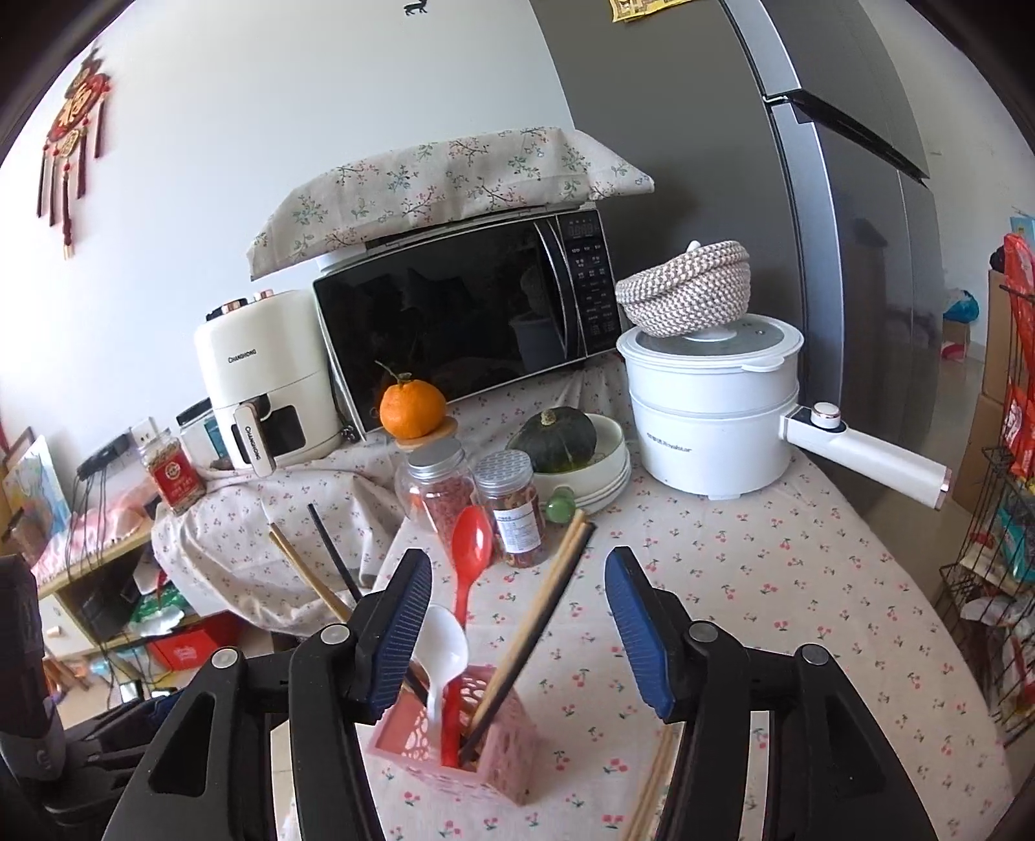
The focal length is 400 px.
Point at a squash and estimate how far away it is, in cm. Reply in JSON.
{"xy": [411, 410], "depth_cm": 45.9}
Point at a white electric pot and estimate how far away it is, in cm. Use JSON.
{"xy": [720, 418], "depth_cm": 37.9}
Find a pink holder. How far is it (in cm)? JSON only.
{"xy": [400, 734], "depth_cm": 19.9}
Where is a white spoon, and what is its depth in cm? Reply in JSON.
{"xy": [440, 649], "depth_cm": 20.7}
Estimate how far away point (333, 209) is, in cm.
40.5
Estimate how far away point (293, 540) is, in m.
0.574
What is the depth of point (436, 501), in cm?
39.2
